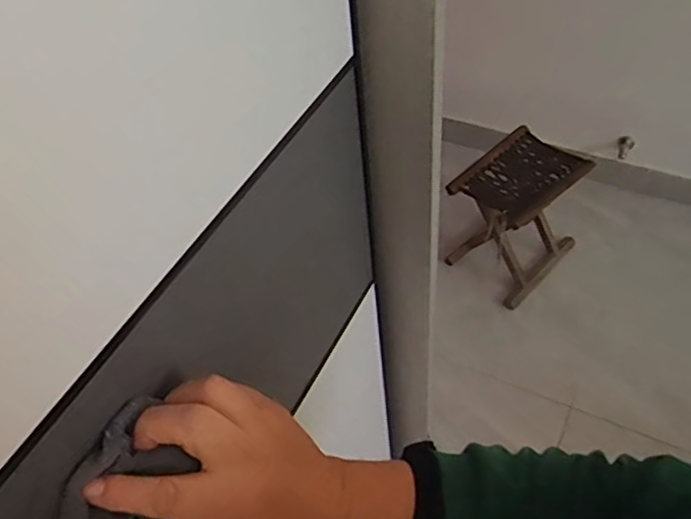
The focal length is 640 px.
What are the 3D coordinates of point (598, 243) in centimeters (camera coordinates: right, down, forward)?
(67.1, -4.2, 169.0)

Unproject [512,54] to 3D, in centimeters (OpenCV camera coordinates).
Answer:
(40.4, -49.7, 155.0)

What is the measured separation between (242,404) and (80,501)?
9.0 cm

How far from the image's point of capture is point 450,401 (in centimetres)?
130.5

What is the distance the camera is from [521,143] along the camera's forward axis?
1.541 metres

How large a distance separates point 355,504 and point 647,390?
1.267m

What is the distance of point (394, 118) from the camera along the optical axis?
51.2 centimetres

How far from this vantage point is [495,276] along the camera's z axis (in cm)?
174.6

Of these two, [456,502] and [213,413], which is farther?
[456,502]

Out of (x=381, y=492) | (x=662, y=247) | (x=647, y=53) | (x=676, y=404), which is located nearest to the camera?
(x=381, y=492)

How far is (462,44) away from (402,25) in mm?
1259

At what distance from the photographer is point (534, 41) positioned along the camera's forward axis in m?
1.468

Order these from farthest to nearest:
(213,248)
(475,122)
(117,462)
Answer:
(475,122) > (213,248) > (117,462)

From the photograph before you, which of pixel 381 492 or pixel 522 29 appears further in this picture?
pixel 522 29

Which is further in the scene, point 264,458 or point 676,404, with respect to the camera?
point 676,404

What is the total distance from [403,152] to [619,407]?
1.108m

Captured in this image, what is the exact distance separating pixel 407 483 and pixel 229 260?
0.303 metres

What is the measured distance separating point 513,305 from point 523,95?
1.840 feet

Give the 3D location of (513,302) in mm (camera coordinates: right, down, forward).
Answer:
(420, 109, 1602)

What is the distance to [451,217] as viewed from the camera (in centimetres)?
176.6

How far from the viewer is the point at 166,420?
1.040 ft

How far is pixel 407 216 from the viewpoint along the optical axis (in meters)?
0.606

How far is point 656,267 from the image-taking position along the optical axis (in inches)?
63.81
